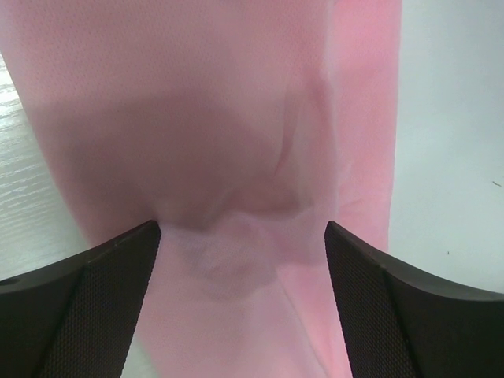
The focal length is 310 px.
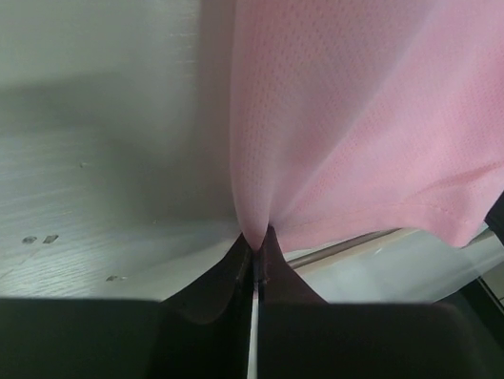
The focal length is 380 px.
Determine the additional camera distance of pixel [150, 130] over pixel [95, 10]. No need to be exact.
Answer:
~27 millimeters
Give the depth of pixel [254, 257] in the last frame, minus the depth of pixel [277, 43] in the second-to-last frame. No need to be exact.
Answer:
-27 millimeters
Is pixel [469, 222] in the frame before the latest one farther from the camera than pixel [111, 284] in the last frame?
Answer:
yes
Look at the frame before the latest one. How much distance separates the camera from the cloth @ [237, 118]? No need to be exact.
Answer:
~144 millimeters
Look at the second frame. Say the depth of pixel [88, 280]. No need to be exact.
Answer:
~137 millimeters
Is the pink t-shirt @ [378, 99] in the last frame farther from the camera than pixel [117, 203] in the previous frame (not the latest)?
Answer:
no
